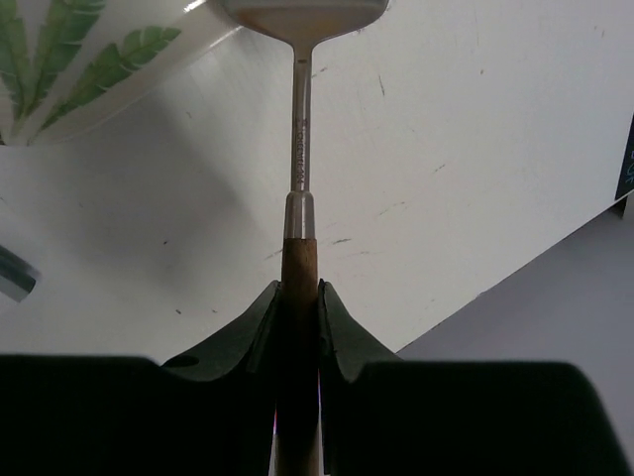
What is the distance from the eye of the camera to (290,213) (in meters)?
0.12

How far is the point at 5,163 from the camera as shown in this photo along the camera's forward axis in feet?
0.50

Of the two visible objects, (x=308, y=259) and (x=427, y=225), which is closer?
(x=308, y=259)

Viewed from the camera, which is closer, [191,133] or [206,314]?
[191,133]

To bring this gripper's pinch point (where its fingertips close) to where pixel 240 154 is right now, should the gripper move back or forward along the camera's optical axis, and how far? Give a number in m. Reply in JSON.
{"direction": "forward", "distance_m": 0.042}

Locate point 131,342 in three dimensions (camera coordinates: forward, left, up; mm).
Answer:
(233, 113, -60)

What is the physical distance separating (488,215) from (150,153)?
246mm

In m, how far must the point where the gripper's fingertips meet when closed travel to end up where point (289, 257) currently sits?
0.03

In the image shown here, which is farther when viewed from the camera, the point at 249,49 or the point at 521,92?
the point at 521,92

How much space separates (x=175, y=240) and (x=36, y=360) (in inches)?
7.05

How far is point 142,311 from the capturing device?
22.3cm

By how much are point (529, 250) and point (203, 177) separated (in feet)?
1.01

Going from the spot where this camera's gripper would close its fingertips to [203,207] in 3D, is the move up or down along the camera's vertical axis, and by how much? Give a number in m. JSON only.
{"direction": "up", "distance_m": 0.035}

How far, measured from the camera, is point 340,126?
0.20 m

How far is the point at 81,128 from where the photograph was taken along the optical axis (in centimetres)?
14.1

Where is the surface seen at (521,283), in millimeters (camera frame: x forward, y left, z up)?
(427, -226, -43)

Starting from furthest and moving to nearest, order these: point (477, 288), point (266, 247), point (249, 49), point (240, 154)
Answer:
1. point (477, 288)
2. point (266, 247)
3. point (240, 154)
4. point (249, 49)

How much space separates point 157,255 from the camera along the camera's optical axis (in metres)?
0.21

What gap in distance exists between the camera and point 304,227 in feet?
0.39

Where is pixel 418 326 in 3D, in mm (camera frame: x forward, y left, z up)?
(359, -94, -77)

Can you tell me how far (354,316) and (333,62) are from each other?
19.2 centimetres

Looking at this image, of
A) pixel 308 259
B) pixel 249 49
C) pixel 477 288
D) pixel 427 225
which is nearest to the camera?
pixel 308 259

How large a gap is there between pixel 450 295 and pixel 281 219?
19.6 centimetres

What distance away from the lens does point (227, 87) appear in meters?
0.17

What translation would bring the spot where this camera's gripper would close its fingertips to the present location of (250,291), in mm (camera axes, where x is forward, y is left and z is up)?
(98, 37, -13)

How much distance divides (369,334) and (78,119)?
0.13 m

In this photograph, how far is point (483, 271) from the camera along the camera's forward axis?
347 millimetres
